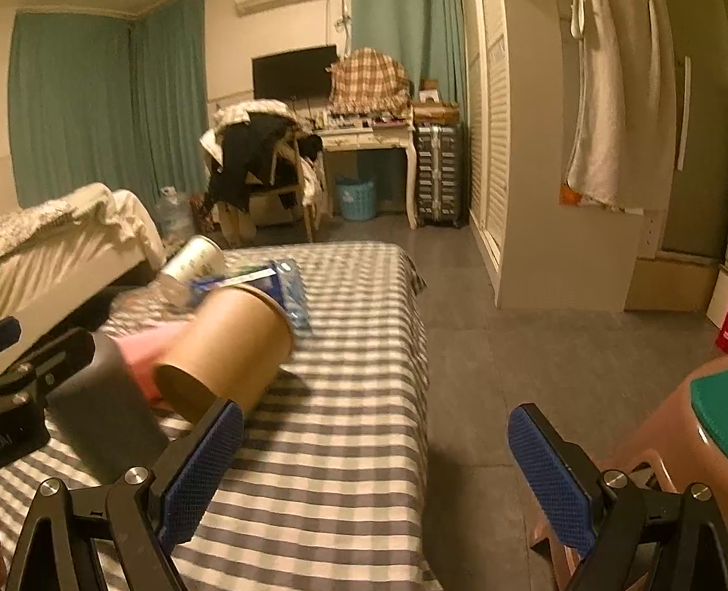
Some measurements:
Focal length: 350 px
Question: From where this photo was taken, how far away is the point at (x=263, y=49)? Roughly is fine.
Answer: Around 2.37 metres.

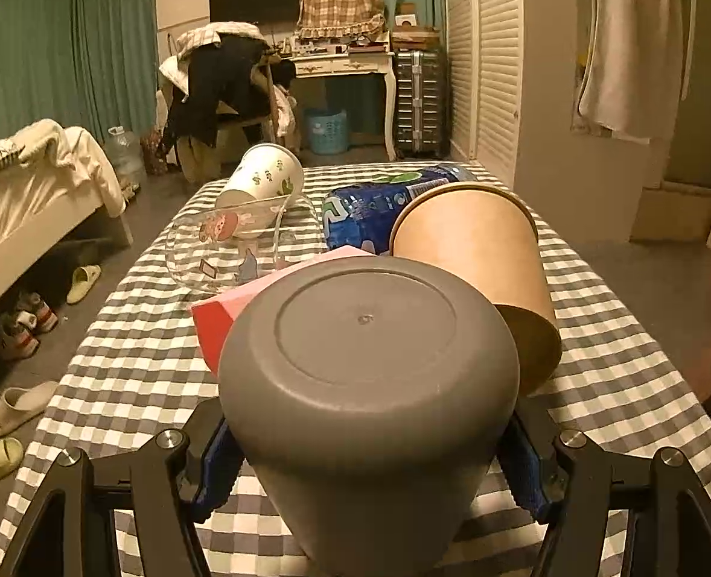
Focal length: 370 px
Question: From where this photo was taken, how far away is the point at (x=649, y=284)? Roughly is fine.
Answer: Around 1.05 metres.

